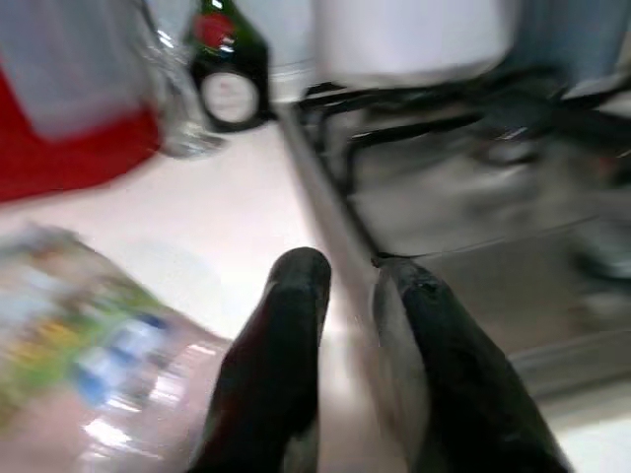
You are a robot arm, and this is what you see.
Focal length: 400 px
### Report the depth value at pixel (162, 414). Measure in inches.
I'd say 4.9 inches.

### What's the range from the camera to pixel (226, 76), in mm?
I'd estimate 431 millimeters.

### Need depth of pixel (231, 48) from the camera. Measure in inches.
Pixel (231, 48) sits about 16.7 inches away.

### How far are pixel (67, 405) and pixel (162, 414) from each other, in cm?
It comes to 3.1 centimeters.

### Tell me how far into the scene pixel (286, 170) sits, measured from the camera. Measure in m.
Estimated at 0.342 meters.

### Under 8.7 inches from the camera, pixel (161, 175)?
no

